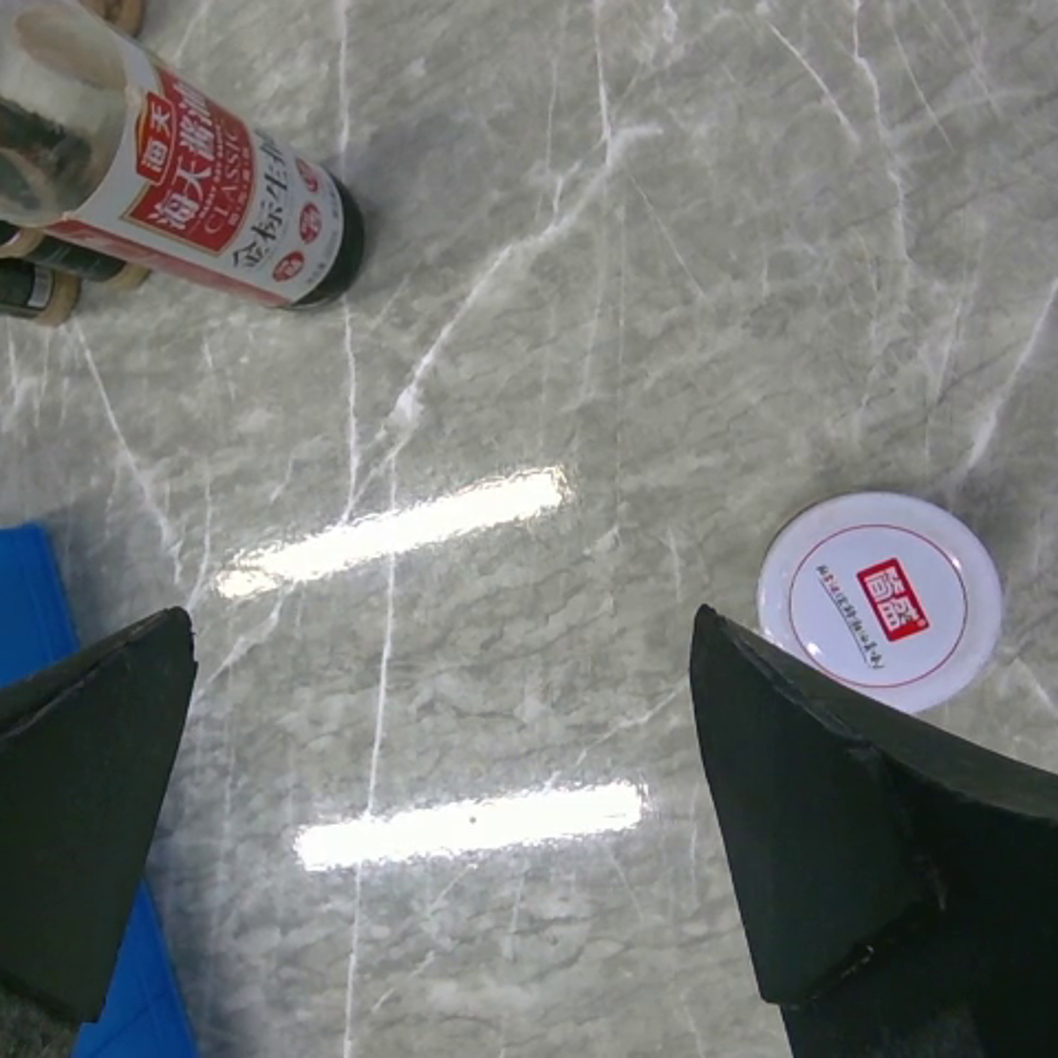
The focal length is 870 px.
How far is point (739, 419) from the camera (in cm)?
33.4
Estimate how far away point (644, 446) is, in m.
0.346
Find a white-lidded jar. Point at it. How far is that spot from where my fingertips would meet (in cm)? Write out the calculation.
Where the fingertips would meet: at (434, 632), depth ~ 14.9 cm
White-lidded jar: at (878, 585), depth ~ 23.3 cm
Ahead = object depth - fingertip depth = 23.3 - 14.9 = 8.4 cm
Right of the fingertips ~ 11.7 cm
Down from the fingertips ~ -0.2 cm
Distance = sqrt(ahead**2 + right**2 + down**2) = sqrt(8.4**2 + 11.7**2 + (-0.2)**2) = 14.4 cm
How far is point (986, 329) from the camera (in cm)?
30.4
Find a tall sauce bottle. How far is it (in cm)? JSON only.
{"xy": [36, 111], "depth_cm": 22.5}
